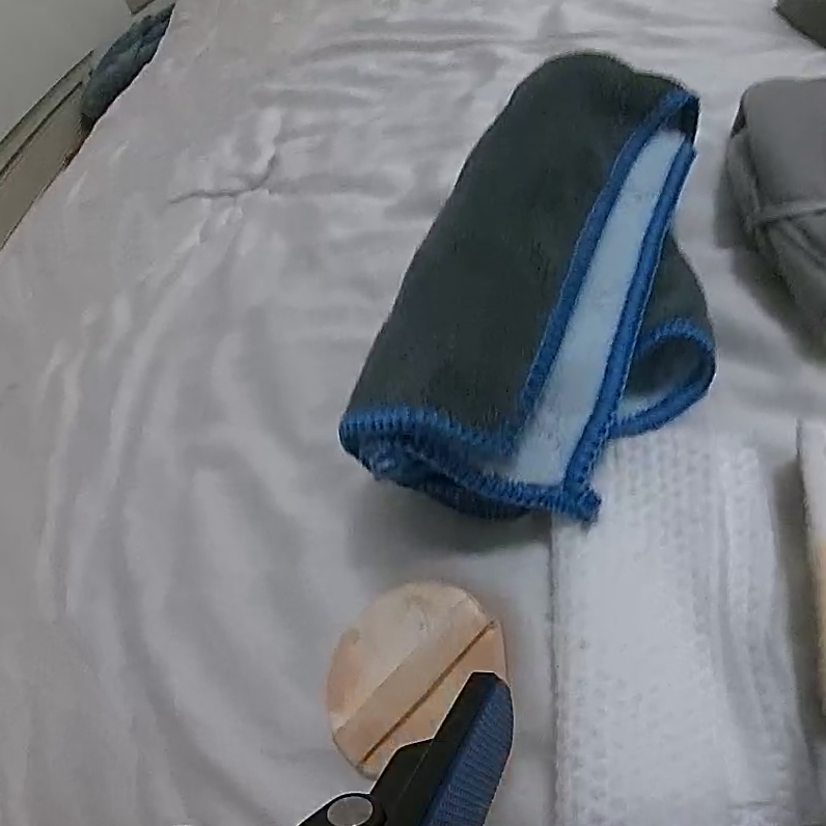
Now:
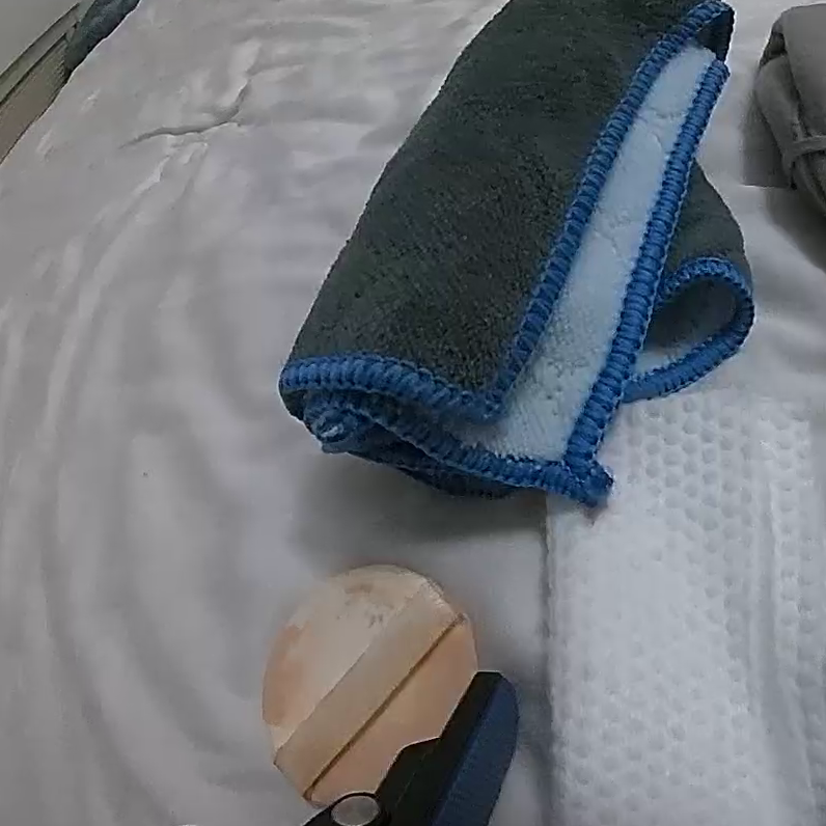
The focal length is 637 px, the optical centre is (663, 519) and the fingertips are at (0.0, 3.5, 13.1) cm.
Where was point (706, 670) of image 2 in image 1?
[678, 643]
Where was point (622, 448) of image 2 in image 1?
[609, 475]
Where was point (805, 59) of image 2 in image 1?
[762, 135]
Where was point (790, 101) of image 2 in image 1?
[749, 174]
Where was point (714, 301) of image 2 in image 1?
[682, 355]
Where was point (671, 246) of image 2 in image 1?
[646, 311]
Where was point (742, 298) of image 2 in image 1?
[704, 352]
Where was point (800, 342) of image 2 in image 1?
[754, 385]
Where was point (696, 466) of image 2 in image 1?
[668, 486]
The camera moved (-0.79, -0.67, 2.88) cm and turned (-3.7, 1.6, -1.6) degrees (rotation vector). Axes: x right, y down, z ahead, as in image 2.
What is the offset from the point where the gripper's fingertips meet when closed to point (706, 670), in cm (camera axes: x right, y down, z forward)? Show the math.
Match in image 1: (678, 643)
Lens distortion: small
Corrected for the turn = (678, 643) rotated by (3.7, -1.6, 1.6) degrees = (657, 601)
Parallax in y = 601 − 670 = -69 px
Pixels from centre = 601 − 519 = 82 px
Depth = (focal length × move down − pixels from centre × move ahead) ÷ parallax = (637 × (-0.67) − 82 × 2.88) ÷ (-69) = (-426.79 − 236.16) ÷ (-69) = -662.95 ÷ (-69) = 9.6 cm
Right of the camera = (x − centre x) × depth ÷ focal length = (706 − 663) × 9.6 ÷ 637 = 0.6 cm
Down from the camera = (y − centre y) × depth ÷ focal length = (670 − 519) × 9.6 ÷ 637 = 2.3 cm
From the fingertips = (right, down, depth) − fingertips = (0.6, 2.3, 9.6) − (0.0, 3.5, 13.1) = (0.6, -1.2, -3.5) cm
Between the fingers? no
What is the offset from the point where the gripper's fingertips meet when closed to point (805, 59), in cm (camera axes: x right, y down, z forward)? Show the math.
Match in image 1: (762, 135)
Lens distortion: too large to triangulate
Estimated depth ≈ 13.1 cm
Right of the camera ≈ 3.7 cm
Down from the camera ≈ -12.0 cm
From the fingertips = (right, down, depth) − fingertips = (3.7, -12.0, 13.1) − (0.0, 3.5, 13.1) = (3.7, -15.5, 0.0) cm
Between the fingers? no
